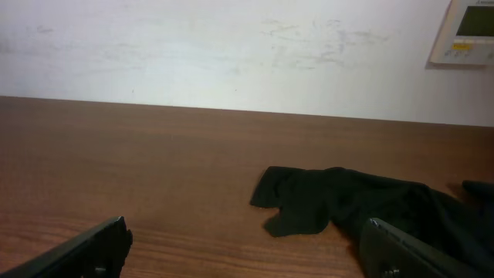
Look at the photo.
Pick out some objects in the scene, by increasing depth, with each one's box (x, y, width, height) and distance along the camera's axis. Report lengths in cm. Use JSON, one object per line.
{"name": "black cloth", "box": [250, 167, 244, 108], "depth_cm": 34.0}
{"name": "white wall thermostat", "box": [431, 0, 63, 65], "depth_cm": 49.9}

